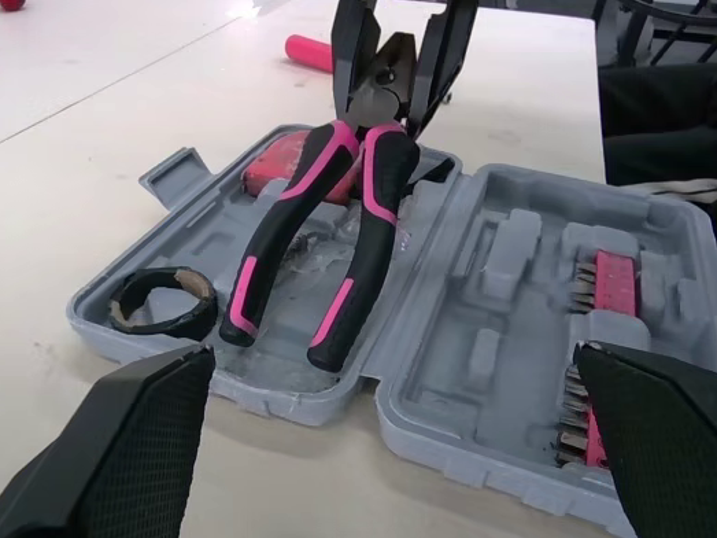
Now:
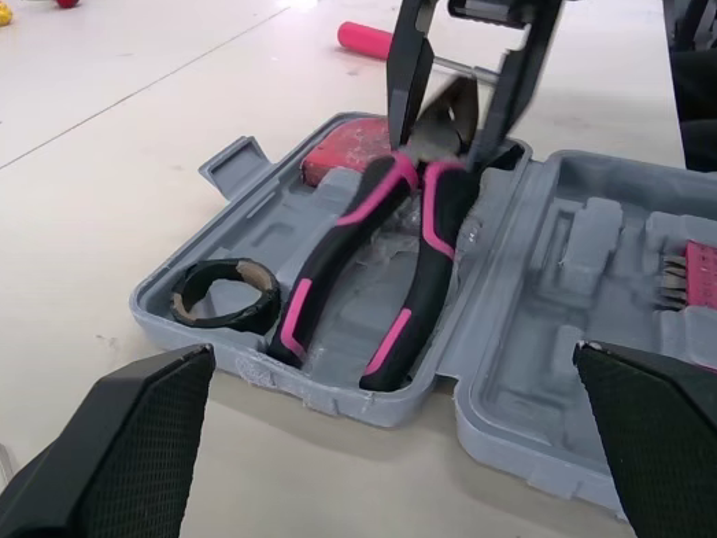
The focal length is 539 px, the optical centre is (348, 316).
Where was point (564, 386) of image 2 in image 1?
[480, 385]
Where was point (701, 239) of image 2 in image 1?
[610, 248]
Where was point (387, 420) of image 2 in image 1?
[314, 419]
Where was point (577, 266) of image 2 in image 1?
[498, 274]
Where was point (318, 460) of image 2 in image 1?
[250, 459]
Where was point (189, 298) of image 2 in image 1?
[128, 306]
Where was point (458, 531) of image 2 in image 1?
[378, 521]
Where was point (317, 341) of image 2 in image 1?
[251, 346]
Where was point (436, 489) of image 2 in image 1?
[360, 482]
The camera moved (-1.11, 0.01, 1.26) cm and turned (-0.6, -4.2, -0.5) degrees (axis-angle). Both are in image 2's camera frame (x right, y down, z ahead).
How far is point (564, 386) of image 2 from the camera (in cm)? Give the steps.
Match in image 1: (480, 385)
Lens distortion: small
Without the rotation = (480, 385) rotated by (0.6, 4.2, 0.5) degrees = (522, 382)
Parallax in x = 522 - 564 = -42 px
Pixels from centre = 522 - 348 = 174 px
Depth = (focal length × move right - pixels from centre × move ahead) / parallax = (539 × (-1.11) - 174 × 1.26) / (-42) = (-598.29 - 219.24) / (-42) = -817.53 / (-42) = 19.5 cm
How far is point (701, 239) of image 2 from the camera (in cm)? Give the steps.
Match in image 1: (610, 248)
Lens distortion: too large to triangulate
Estimated depth ≈ 22.7 cm
